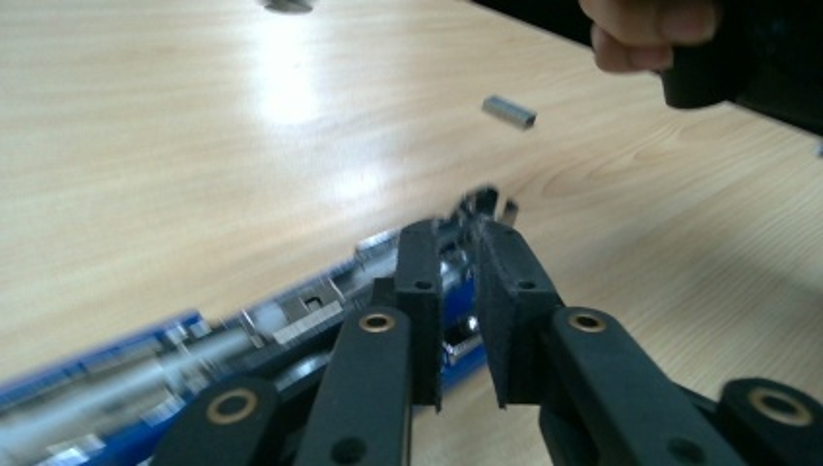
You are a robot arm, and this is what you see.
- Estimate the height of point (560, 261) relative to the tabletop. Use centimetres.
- approx. 0.0 cm
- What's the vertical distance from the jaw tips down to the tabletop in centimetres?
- approx. 4.2 cm
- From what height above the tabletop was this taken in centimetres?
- approx. 12.0 cm
